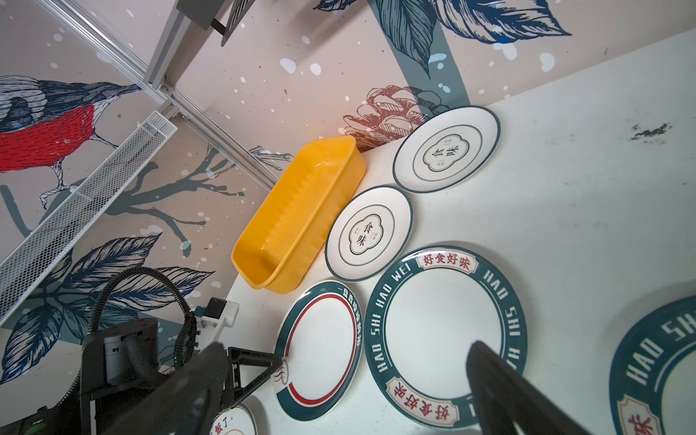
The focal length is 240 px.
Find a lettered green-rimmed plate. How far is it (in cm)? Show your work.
Pixel: (444, 331)
Endpoints: (386, 398), (499, 270)
Apparent size = √((499 - 386)² + (398 - 270)²) = 171 px
Real size ≈ 18.0 cm
Distance from the camera = focal length × real size / apparent size = 240 × 18.0 / 171 = 25.3 cm
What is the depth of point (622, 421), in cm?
16.6
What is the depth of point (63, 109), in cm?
51.6
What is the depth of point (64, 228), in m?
0.468
